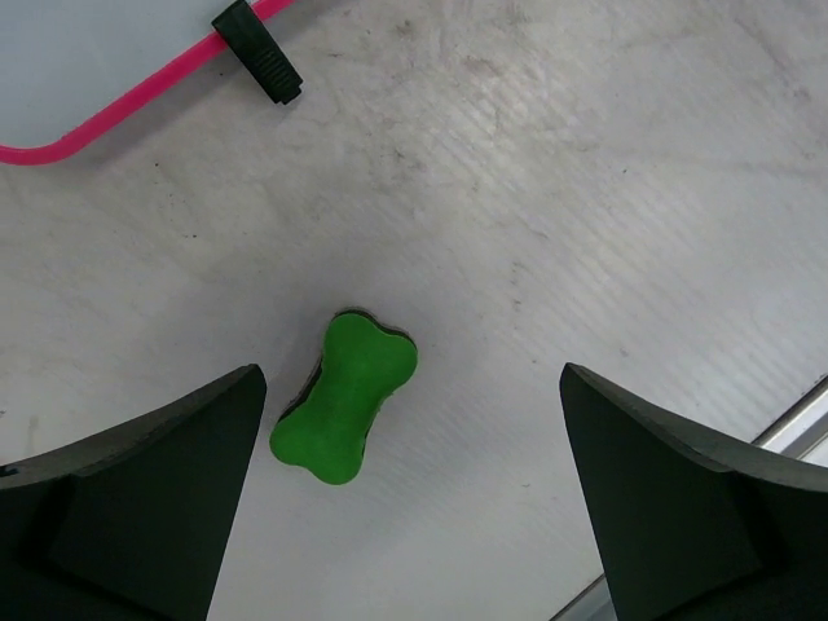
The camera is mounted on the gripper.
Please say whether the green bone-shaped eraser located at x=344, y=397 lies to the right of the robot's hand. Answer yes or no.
no
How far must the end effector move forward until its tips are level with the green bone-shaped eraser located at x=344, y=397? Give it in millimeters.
That'd be 26 millimeters.
